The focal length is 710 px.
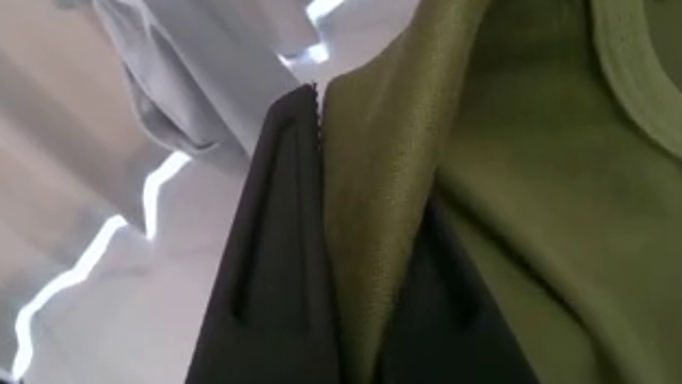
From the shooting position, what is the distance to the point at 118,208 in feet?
5.25

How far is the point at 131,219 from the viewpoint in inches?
62.39

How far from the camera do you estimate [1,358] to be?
4.863 ft

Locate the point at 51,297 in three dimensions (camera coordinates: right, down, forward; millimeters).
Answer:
(-651, 238, 1558)

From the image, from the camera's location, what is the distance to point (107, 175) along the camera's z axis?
153.4 cm

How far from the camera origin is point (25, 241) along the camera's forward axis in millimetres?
1465

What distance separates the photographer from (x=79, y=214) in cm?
153.5

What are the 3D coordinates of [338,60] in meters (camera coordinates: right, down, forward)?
(-0.008, -0.305, 1.632)

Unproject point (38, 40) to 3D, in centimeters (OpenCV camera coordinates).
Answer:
(-57.1, -28.4, 126.9)

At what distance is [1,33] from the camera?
121.1cm

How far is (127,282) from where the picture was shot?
4.977 feet

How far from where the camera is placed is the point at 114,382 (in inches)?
55.32
